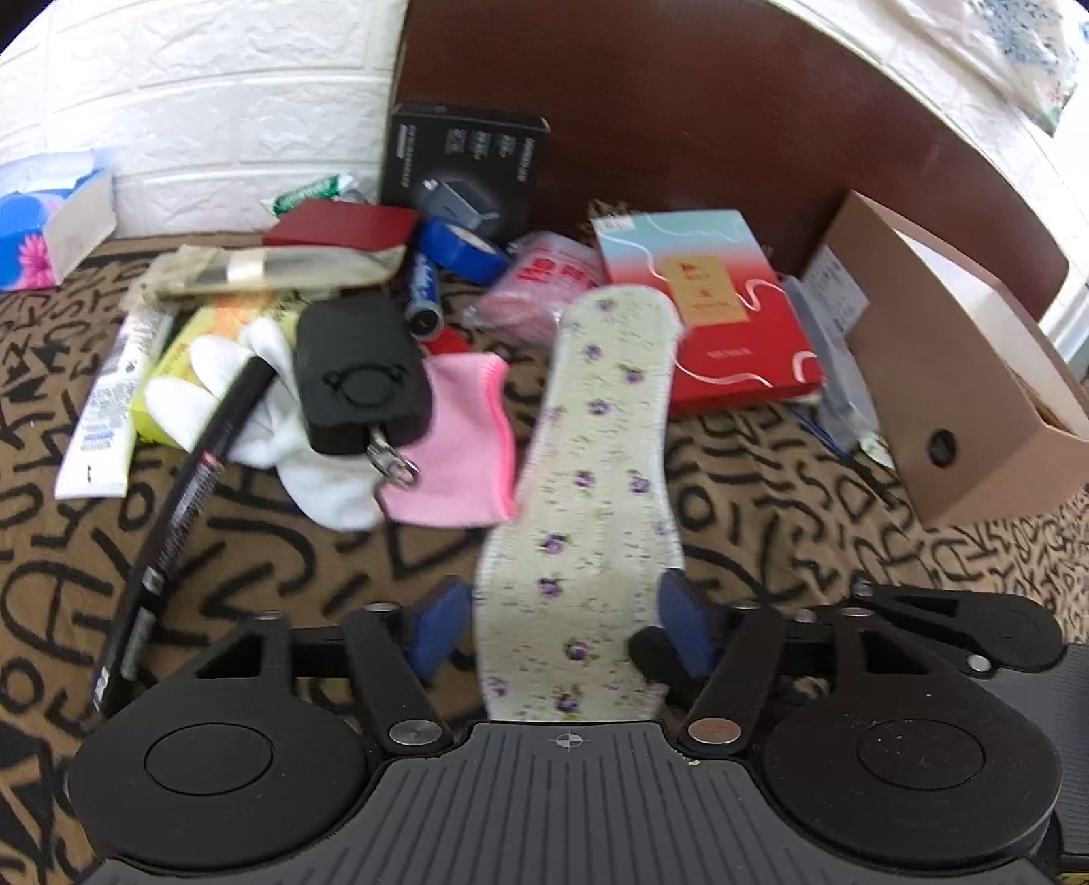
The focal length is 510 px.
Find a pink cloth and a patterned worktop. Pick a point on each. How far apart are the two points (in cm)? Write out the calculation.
Pink cloth: pixel (457, 443), depth: about 19.7 cm
Patterned worktop: pixel (239, 545), depth: about 16.6 cm
Difference in the image plane: about 9.3 cm
Depth difference = 19.7 - 16.6 = 3.1 cm
Straight-line distance = sqrt(difference in the image plane^2 + depth difference^2) = sqrt(9.3^2 + 3.1^2) = 9.8 cm
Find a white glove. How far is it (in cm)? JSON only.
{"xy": [180, 405], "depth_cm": 15.6}
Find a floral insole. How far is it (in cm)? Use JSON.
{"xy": [599, 463], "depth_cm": 20.4}
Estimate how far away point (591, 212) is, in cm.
36.7
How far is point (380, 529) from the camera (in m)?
0.19
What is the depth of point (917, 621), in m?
0.13
